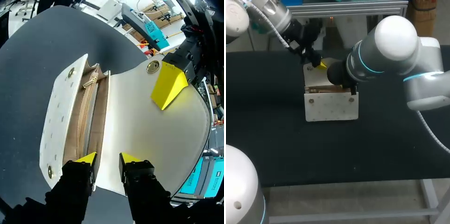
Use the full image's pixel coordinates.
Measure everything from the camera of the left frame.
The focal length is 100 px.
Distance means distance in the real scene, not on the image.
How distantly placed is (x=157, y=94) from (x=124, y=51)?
444 mm

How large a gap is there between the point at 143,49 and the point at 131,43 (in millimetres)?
893

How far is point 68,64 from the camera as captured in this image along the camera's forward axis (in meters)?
0.236

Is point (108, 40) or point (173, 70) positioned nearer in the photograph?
point (173, 70)

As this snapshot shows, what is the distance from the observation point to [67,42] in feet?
0.784

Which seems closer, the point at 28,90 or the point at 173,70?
the point at 173,70

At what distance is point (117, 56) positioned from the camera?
38.2 centimetres

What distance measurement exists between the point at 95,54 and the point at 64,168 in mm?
347

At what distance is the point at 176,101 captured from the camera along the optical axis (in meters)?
0.075

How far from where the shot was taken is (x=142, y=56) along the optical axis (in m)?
0.547

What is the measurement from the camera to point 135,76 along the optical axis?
0.130 m

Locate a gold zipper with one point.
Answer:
[90, 82]

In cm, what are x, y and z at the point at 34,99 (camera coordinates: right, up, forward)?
(-17.4, 3.1, 17.0)

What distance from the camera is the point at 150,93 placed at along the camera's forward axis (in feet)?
0.336

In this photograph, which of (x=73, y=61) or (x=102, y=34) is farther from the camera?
(x=102, y=34)

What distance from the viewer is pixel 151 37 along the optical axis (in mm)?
912

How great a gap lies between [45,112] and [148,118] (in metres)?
0.204

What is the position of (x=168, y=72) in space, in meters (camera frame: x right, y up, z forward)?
(0.049, 0.034, 0.071)
